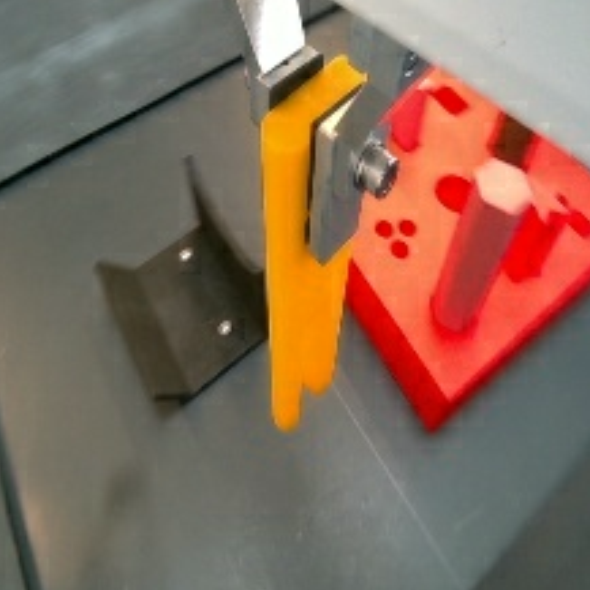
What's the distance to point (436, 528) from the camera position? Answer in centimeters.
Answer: 31.1 cm
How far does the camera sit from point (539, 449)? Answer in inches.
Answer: 13.2 in
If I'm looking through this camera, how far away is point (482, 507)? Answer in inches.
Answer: 12.5 in
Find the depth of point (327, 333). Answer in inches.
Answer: 7.8 in
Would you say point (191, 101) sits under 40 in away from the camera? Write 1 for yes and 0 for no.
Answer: 1
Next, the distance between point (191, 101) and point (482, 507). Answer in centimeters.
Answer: 44.7 cm
